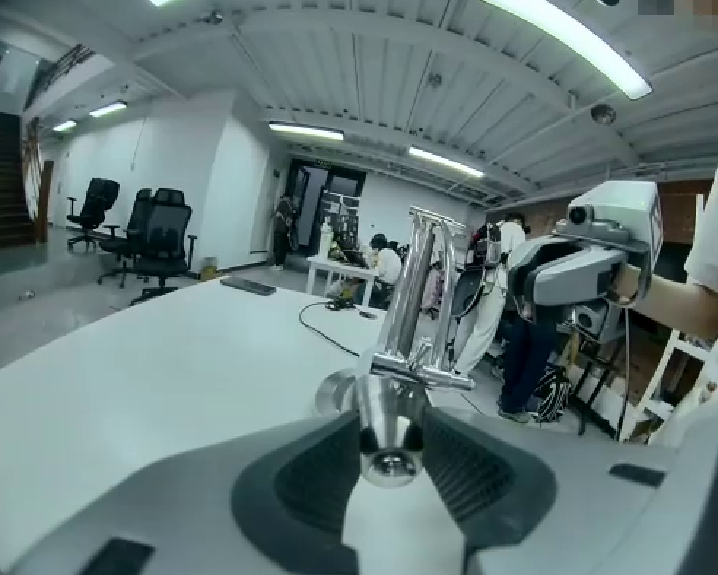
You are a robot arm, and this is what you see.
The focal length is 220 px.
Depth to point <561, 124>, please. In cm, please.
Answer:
It's 160.2cm away.
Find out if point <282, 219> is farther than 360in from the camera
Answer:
no
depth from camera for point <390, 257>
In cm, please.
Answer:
The depth is 256.7cm.
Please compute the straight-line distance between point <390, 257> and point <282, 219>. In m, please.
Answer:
Around 3.239m.
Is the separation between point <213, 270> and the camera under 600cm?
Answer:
yes
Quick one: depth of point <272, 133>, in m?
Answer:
3.939m or so.
